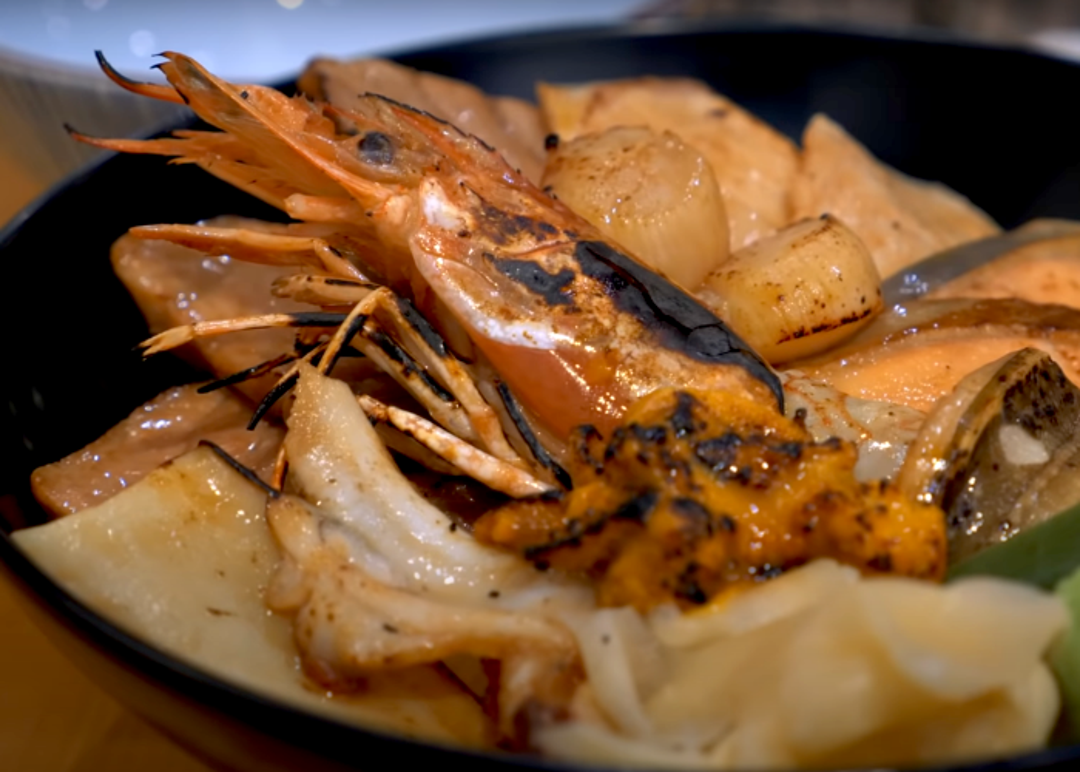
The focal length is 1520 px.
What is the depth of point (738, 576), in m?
0.16
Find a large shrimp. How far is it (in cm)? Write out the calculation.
Location: (449, 269)
Opposite edges: (104, 65), (776, 399)
Size in the image = √((776 - 104)² + (399 - 65)²) = 750 px
Actual size ≈ 9.5 cm
Distance = focal length · actual size / size in the image = 1520 · 9.5 / 750 = 19.3 cm
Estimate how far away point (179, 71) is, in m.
0.19
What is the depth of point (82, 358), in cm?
22.5
